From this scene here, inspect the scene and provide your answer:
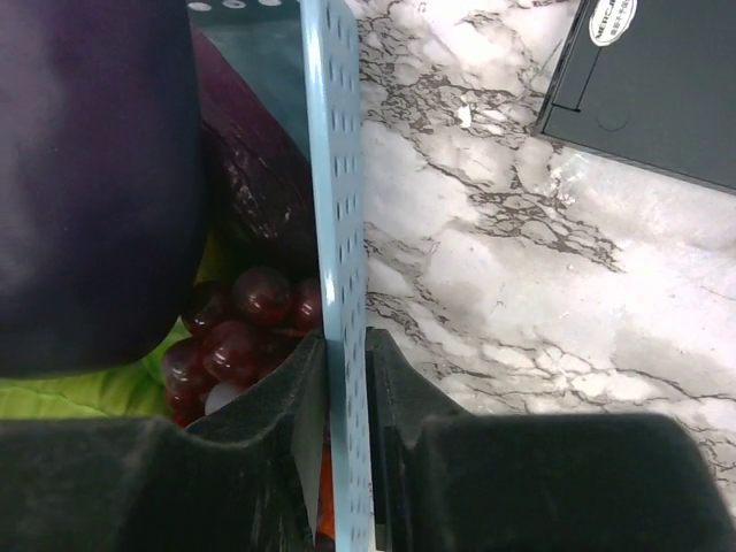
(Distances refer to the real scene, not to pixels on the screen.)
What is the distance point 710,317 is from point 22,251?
0.241 m

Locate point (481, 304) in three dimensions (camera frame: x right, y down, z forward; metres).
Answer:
(0.050, 0.011, 0.207)

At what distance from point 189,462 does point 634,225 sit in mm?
195

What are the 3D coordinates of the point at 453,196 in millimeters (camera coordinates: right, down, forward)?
(36, -36, 197)

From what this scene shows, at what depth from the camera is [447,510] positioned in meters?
0.030

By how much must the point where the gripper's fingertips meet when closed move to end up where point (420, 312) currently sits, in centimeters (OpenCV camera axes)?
(2.9, -0.4, 6.5)

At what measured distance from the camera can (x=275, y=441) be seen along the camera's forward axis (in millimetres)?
66

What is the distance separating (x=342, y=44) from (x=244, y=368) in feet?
0.350

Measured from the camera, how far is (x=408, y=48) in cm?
18.5

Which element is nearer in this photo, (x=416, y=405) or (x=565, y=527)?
(x=565, y=527)

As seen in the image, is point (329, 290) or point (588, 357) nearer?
point (329, 290)

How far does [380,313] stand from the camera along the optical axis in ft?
0.717

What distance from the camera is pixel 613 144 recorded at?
158 millimetres

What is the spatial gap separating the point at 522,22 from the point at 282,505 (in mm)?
186

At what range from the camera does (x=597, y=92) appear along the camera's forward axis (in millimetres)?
154

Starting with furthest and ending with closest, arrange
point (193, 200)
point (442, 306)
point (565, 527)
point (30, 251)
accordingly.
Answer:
point (442, 306) → point (193, 200) → point (30, 251) → point (565, 527)

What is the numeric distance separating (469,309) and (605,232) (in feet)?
0.217

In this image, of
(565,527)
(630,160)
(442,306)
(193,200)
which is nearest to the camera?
(565,527)

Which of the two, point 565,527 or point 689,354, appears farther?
point 689,354

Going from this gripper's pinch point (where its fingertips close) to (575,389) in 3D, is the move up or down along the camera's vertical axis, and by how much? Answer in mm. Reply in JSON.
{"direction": "down", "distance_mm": 32}

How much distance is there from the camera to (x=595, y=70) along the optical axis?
15.3 centimetres

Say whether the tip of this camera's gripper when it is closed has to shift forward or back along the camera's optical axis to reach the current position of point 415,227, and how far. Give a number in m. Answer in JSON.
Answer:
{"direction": "forward", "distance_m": 0.055}

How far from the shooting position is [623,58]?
150 millimetres

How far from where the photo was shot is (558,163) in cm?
18.5

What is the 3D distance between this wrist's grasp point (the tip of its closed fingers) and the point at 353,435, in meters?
0.033

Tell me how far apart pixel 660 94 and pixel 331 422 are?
154 millimetres

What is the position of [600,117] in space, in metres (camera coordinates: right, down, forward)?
(0.080, -0.056, 0.156)
